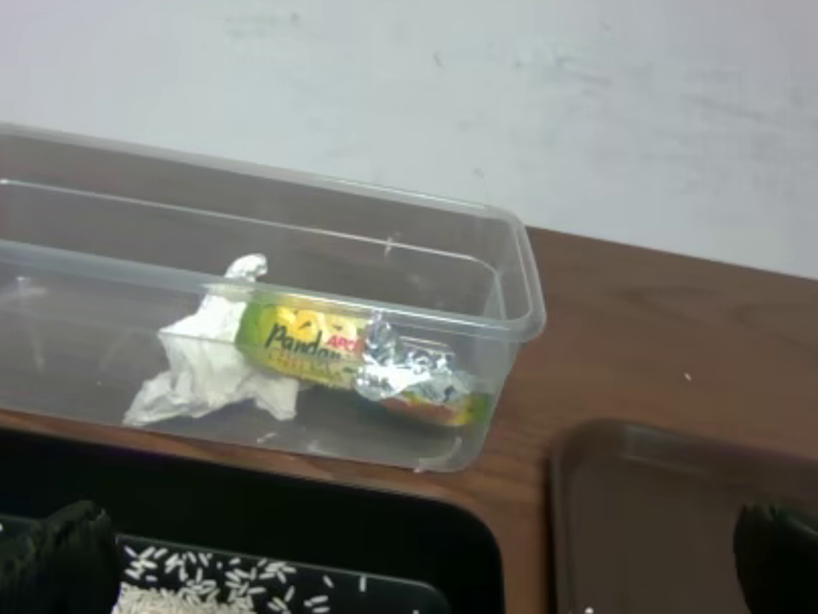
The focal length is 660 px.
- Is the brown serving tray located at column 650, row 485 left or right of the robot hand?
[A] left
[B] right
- B
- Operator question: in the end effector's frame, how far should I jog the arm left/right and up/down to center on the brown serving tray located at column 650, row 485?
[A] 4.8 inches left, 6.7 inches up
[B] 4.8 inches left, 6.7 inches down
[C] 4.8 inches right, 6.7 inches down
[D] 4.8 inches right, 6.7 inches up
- C
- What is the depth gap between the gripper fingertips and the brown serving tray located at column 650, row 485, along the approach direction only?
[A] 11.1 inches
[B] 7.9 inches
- B
